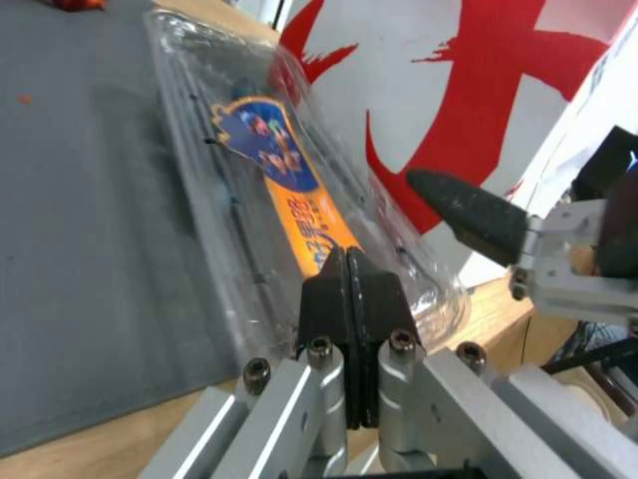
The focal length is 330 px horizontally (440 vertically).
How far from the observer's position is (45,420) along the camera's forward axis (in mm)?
82

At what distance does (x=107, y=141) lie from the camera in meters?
0.161

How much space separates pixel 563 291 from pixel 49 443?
0.175m

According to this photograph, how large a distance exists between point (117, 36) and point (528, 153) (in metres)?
0.301

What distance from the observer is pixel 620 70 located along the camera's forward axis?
8.50 inches

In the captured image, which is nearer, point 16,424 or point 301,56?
point 16,424

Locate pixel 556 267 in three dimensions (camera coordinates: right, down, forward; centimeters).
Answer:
(10.0, 0.8, 13.5)

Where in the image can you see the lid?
[266, 142]

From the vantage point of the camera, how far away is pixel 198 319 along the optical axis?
0.442 ft

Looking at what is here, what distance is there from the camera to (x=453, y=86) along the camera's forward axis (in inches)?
9.27

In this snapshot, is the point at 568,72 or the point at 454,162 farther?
the point at 454,162

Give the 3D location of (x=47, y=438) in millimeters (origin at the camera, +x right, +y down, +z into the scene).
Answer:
(-68, 37, 80)

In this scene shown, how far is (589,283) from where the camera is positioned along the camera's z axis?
0.125 metres

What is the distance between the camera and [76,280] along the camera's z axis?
0.109 meters

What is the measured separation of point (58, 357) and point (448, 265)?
0.771 ft

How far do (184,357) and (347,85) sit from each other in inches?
9.54

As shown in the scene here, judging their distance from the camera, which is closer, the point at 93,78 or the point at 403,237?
the point at 93,78

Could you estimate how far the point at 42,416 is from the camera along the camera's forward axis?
82 mm
